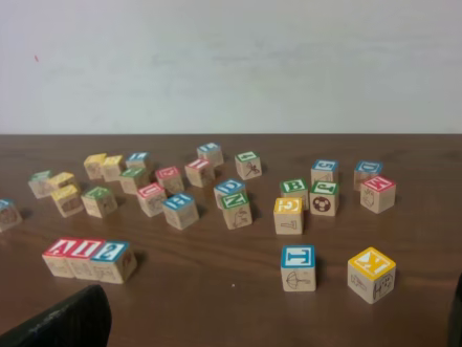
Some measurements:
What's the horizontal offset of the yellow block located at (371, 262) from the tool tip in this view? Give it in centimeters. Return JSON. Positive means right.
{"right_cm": 8.4}
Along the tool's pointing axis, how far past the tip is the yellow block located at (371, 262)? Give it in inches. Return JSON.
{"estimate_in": 6.7}
